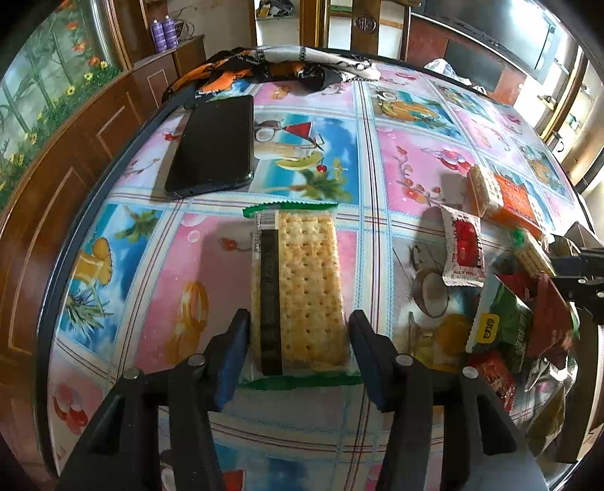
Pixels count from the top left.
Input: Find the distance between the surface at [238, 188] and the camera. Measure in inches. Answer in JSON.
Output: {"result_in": 6.6}
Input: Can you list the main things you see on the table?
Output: There is a pack of crackers, a black phone, a patterned cloth with black and orange on it, and a group of small wrapped snacks on a colourful tablecloth.
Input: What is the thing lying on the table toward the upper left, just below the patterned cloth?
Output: A black smartphone
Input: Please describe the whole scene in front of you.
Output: You are looking down at a table with a colourful tablecloth printed with fruit, drinks and beach pictures, and your black gripper fingers reach in from the bottom. Several items rest on the table, including packaged snacks, a phone and a bunched-up cloth. Around it is a room with wooden furniture and a dark screen at the upper right.
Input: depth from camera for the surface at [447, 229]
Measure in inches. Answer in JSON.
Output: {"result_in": 5.7}
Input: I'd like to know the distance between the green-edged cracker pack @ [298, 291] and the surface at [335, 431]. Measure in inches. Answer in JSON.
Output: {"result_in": 3.1}
